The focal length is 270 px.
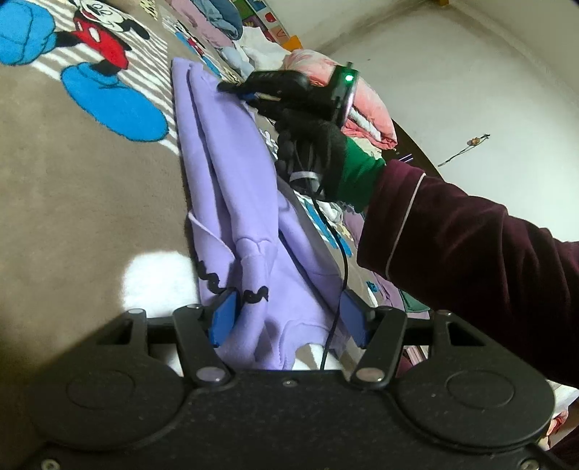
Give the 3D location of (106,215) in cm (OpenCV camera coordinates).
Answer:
(-9.1, -0.8, 11.0)

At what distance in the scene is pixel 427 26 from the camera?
1491mm

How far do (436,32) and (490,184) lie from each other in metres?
1.334

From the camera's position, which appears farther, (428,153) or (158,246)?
(428,153)

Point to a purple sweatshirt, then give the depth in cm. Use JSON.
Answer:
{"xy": [231, 188], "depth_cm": 19.4}

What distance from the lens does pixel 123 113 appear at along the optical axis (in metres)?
0.162

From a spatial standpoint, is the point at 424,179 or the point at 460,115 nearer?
the point at 424,179

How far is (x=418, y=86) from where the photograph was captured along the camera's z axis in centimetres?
146.2

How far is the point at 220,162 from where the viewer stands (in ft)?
0.680

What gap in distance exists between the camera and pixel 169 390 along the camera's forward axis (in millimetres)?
50

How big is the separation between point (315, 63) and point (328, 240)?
0.915 metres

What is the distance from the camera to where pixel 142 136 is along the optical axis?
0.172 meters

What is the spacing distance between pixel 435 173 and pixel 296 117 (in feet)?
4.182

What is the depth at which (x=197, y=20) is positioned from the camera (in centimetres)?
85.7

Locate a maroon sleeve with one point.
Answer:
(470, 253)

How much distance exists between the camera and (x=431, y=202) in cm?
25.3

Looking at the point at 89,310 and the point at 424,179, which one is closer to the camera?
the point at 89,310

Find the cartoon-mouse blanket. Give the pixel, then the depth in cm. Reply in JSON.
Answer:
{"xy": [90, 199], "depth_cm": 10.5}

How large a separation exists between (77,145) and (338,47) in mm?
2273

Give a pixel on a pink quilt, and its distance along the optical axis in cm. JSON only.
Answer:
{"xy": [362, 105], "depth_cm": 109.0}

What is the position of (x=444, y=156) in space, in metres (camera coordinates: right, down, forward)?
(0.874, -0.438, 1.328)
